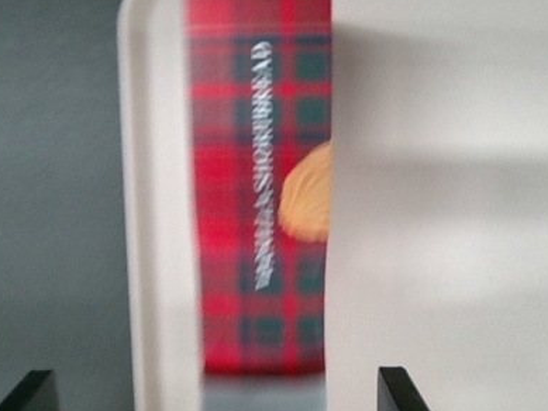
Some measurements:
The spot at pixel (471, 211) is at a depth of 0.265 meters.
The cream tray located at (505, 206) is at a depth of 0.264 meters.
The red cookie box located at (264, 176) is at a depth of 0.161 meters.
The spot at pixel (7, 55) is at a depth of 0.252 meters.
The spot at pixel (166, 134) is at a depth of 0.257 meters.
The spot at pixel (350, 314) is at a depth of 0.273 meters.
